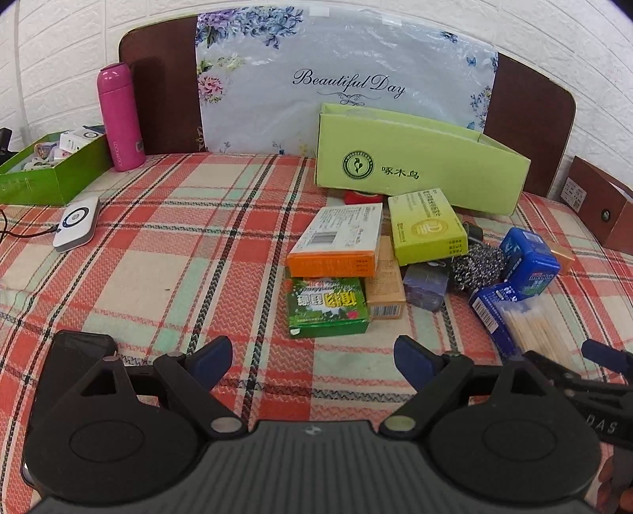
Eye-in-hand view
**From this vantage point, how far off is point (244, 98)? Answer in centimeters.**
About 40.3 cm from the camera.

**For this image, determine the depth of point (505, 304). Answer in centimeters.**
The camera is 21.1 cm from point (505, 304).

**What depth does the camera see point (418, 297) at? Answer in centimeters.**
Its depth is about 23.6 cm.

**what depth is point (290, 328) at
Answer in centimeters.**
20.5 cm.

**Camera distance of point (277, 338)? Answer in centimeters.**
Roughly 21.5 cm from the viewpoint.

**From the camera, how far is point (136, 308)? Answer in centimeters.**
Looks like 22.0 cm.

**What's the depth to point (334, 348)? Answer in centimeters.**
I'd say 21.2 cm.

